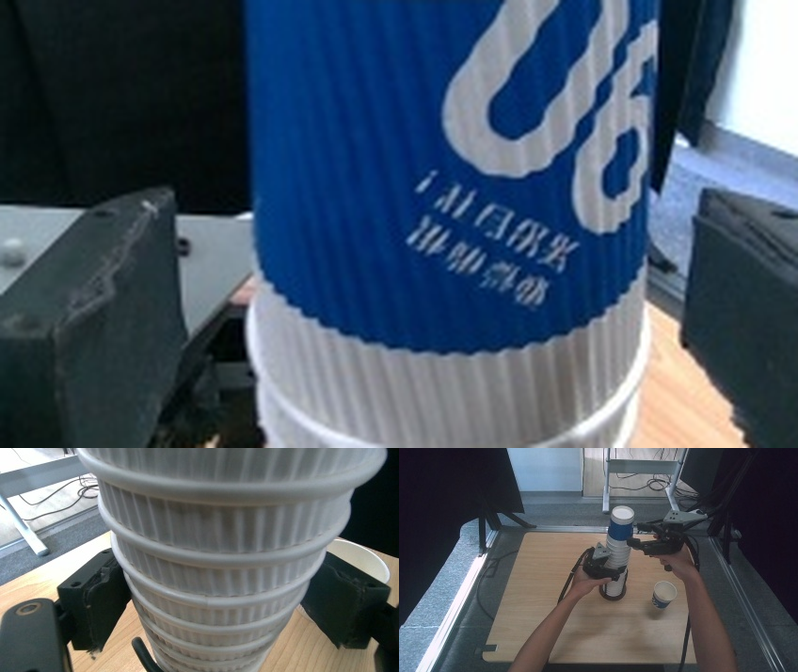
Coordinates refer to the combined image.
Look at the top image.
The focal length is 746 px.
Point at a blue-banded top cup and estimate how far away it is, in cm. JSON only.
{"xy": [450, 142], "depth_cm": 9.6}
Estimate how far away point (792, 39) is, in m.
1.680
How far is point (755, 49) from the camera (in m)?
1.764
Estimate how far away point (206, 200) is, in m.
1.503
